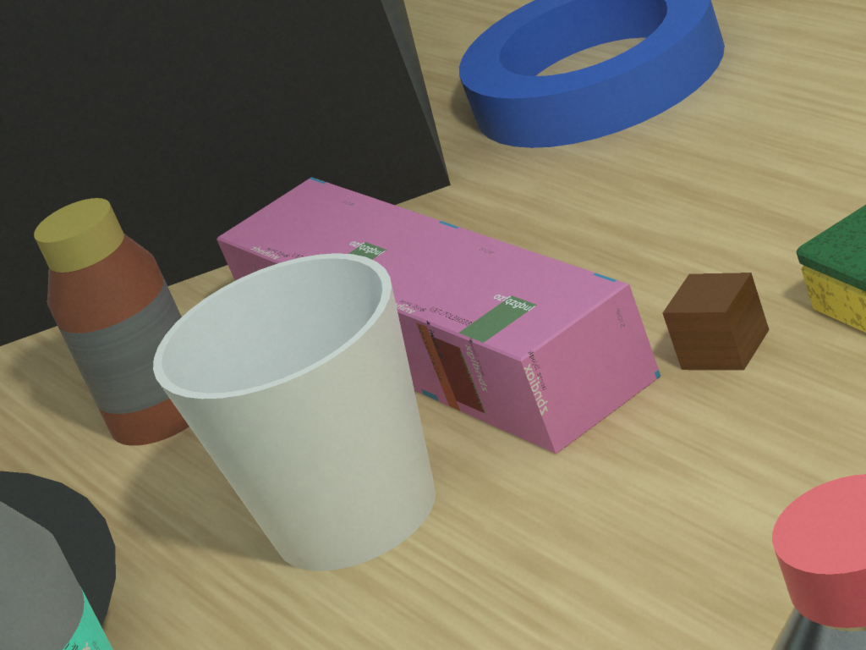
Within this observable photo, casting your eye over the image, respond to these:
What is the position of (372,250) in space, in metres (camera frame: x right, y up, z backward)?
(-0.022, 0.028, -0.847)

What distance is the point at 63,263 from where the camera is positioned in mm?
833

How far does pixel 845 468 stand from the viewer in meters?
0.70

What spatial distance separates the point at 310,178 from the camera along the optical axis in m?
0.92

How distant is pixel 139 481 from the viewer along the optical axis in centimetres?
84.1

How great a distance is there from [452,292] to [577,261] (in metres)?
0.09

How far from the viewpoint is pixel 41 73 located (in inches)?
36.37

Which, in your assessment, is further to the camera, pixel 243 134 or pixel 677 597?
pixel 243 134

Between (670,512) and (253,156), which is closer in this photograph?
(670,512)

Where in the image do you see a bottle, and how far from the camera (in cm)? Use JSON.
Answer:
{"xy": [111, 317], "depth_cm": 83.6}

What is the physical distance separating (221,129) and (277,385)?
0.27 meters

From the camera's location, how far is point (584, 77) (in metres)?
0.95

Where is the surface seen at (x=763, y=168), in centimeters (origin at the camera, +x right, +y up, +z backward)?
(12.7, 6.0, -88.4)

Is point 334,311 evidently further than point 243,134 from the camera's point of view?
No

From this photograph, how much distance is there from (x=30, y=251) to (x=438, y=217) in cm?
17.2

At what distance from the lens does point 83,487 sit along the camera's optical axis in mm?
851

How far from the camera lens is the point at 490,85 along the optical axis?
978 millimetres

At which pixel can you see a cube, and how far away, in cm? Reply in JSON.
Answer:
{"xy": [716, 321], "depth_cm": 76.1}

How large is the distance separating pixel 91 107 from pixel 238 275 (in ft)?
0.32
